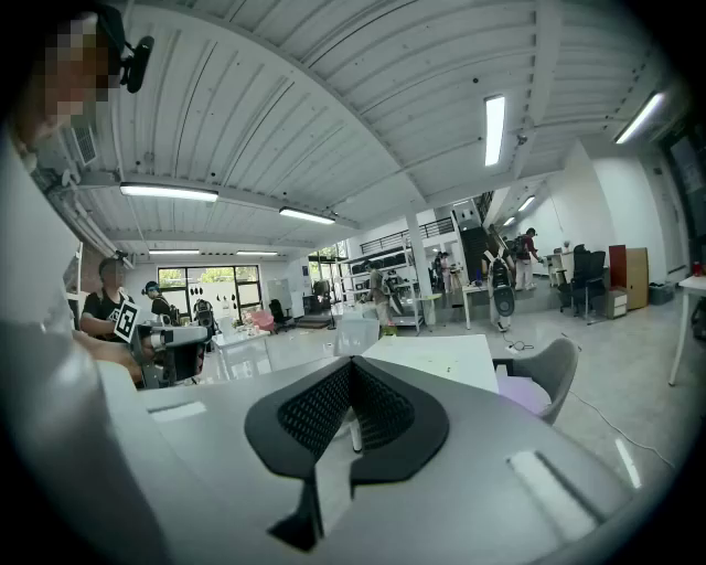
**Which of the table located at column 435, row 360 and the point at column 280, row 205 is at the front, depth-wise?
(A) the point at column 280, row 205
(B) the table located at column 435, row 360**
(B) the table located at column 435, row 360

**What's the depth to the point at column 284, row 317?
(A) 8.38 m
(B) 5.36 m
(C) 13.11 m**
(B) 5.36 m

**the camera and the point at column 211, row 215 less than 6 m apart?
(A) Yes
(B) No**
(A) Yes

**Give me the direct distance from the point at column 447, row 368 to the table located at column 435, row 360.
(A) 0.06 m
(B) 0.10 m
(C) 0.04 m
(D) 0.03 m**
(B) 0.10 m

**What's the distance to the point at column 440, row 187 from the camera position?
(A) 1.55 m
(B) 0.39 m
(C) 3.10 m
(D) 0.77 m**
(C) 3.10 m

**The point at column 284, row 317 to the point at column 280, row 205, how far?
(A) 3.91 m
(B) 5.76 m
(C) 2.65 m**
(A) 3.91 m

